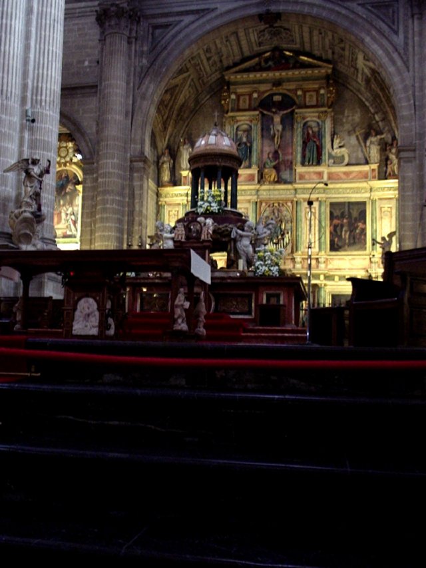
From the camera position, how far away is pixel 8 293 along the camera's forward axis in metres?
9.64

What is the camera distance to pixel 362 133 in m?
21.3

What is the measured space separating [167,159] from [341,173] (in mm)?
6303

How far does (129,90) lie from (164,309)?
33.7 ft

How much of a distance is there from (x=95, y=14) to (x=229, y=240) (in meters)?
11.4

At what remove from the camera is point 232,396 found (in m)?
2.63

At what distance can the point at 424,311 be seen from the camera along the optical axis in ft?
18.2

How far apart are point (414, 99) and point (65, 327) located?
1357cm

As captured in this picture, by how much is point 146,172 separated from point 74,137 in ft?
8.89

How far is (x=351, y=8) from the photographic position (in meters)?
17.2

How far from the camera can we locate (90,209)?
17.5 m

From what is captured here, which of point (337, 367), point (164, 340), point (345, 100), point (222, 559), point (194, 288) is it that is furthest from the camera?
point (345, 100)

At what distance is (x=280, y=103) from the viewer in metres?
21.9

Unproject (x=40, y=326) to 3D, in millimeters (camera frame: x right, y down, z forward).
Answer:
(-2458, 606, 8414)

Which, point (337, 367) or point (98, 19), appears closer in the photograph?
point (337, 367)

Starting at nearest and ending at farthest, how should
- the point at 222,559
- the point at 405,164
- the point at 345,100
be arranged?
the point at 222,559
the point at 405,164
the point at 345,100

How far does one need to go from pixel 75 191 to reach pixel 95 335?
17.0m

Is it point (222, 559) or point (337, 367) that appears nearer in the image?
point (222, 559)

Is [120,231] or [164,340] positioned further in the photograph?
[120,231]

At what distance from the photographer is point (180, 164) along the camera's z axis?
863 inches

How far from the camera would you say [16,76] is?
10.2m

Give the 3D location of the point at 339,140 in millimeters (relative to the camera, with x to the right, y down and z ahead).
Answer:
(4584, -5198, 21375)

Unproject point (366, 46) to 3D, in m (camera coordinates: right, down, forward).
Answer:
(4.43, -6.86, 17.08)
